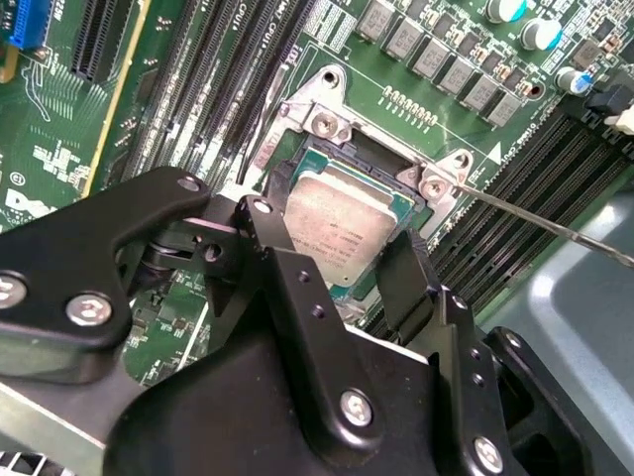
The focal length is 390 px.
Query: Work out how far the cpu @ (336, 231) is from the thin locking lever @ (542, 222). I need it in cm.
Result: Approx. 7.0 centimeters.
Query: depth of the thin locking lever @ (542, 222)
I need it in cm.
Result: Approx. 10.7 centimeters.
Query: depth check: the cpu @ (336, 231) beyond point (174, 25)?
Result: Yep.
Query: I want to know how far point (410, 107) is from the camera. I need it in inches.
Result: Approx. 5.2 inches.
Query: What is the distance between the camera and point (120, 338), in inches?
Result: Approx. 2.4 inches.
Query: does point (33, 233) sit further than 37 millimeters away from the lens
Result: Yep.
